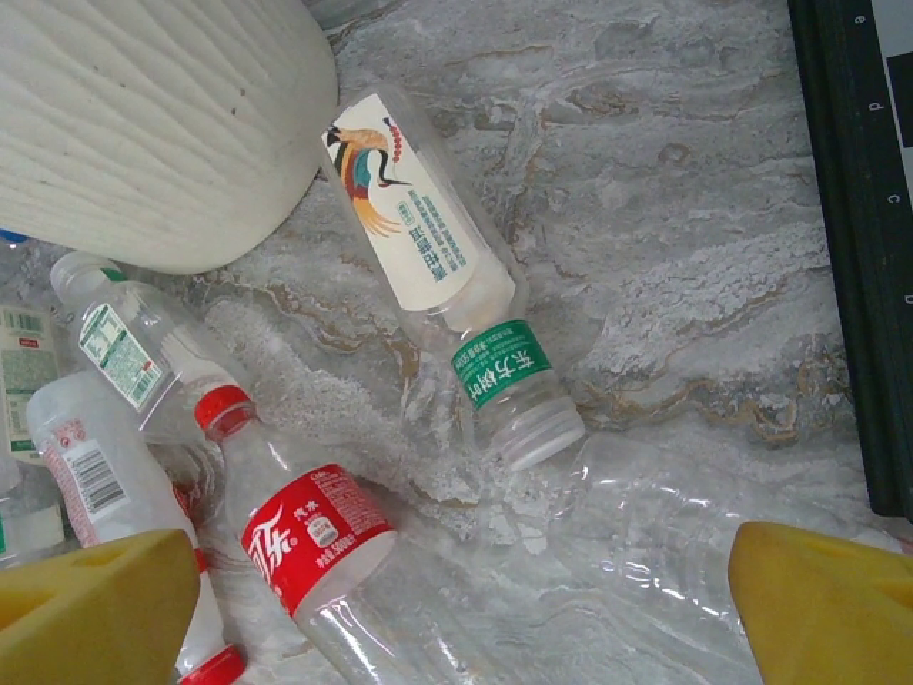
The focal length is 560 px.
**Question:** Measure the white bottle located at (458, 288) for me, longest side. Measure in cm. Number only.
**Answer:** 19.9

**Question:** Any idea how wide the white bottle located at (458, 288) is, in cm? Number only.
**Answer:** 6.3

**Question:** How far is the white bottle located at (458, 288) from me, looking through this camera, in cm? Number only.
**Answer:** 24.5

